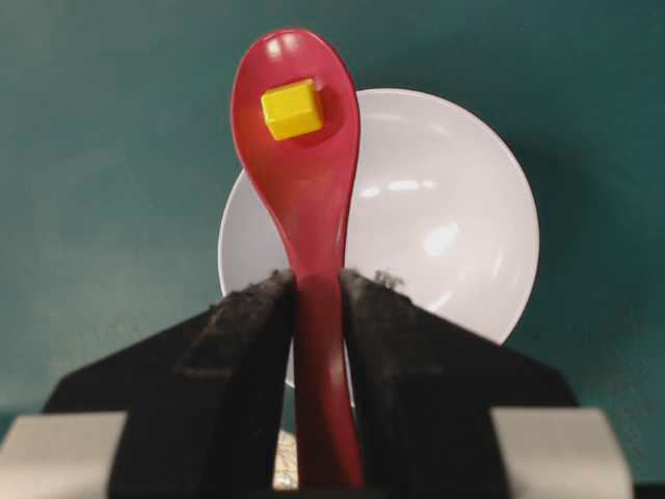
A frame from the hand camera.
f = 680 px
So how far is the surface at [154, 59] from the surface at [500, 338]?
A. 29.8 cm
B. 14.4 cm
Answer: A
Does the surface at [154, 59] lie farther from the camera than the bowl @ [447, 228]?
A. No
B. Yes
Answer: B
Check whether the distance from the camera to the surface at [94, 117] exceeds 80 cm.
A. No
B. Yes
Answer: A
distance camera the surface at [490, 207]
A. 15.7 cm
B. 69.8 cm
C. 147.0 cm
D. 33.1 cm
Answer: D
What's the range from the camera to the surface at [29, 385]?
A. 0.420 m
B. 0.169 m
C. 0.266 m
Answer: A
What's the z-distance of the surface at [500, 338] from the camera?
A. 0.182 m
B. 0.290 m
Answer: B
